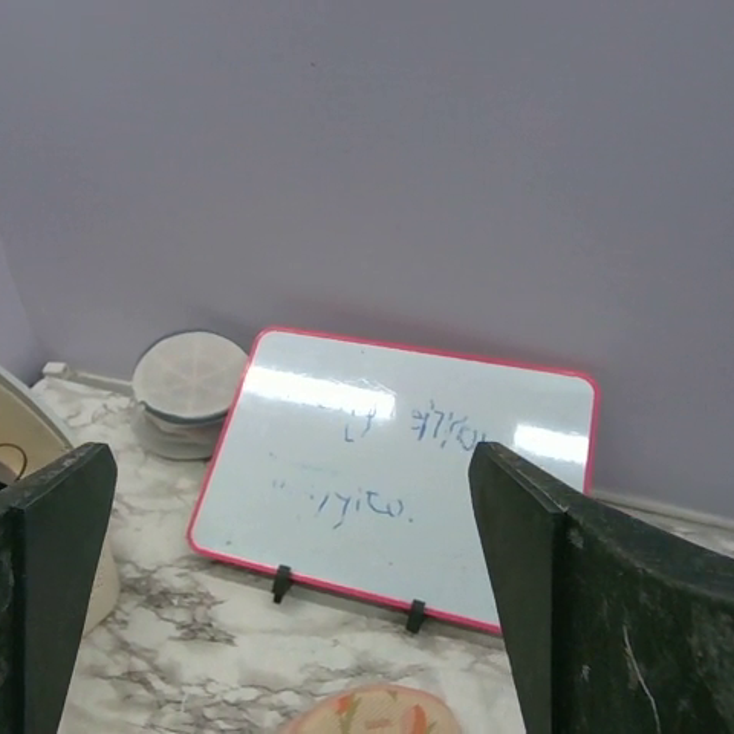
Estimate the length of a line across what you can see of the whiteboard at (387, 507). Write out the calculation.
Actual size ≈ 29.5 cm
Endpoints: (365, 598), (427, 350)
Size in the image = √((427 - 365)² + (598 - 350)²) = 256 px
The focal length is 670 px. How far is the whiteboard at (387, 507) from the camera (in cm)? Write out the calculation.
Distance = focal length × actual size / size in the image = 670 × 29.5 / 256 = 77.2 cm
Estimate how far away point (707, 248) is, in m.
0.638
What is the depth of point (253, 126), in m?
0.754
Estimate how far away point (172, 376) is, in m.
0.891
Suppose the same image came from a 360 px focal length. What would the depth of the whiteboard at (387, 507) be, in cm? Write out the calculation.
Distance = focal length × actual size / size in the image = 360 × 29.5 / 256 = 41.5 cm
